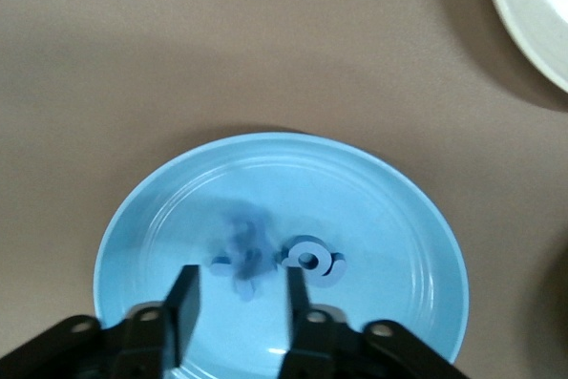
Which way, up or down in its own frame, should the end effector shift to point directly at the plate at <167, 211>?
up

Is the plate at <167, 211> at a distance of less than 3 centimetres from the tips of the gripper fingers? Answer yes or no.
no

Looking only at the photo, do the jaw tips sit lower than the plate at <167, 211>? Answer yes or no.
yes

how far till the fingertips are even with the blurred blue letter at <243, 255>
4.2 centimetres

